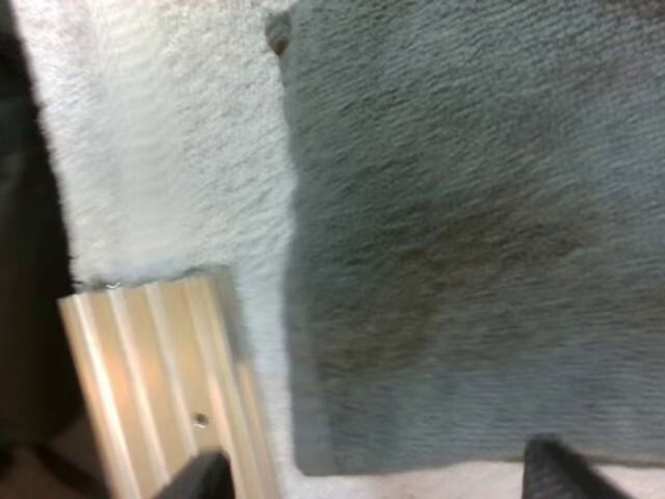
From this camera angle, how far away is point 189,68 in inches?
7.60

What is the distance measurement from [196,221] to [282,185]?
1.37 inches

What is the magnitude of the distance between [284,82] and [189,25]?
3.4 cm

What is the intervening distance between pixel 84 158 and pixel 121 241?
31 mm

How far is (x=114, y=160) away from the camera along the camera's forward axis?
0.214 m

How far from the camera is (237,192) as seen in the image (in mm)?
200

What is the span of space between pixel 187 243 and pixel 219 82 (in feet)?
0.179

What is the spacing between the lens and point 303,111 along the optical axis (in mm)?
183

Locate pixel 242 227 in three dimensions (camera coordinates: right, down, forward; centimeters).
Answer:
(-3.3, -1.1, 20.3)

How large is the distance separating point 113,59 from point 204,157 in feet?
0.139

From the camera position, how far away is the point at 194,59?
19.2 cm

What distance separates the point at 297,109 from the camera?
18.4 centimetres

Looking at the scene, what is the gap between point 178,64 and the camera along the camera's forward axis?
0.637ft

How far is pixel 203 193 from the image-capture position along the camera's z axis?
0.673 feet

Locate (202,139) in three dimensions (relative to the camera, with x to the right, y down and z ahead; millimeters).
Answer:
(-45, -38, 199)

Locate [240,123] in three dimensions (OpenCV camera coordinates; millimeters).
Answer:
(-32, -42, 193)

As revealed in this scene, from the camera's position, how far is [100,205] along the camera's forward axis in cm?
22.2

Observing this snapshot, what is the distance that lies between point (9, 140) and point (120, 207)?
5.0 cm
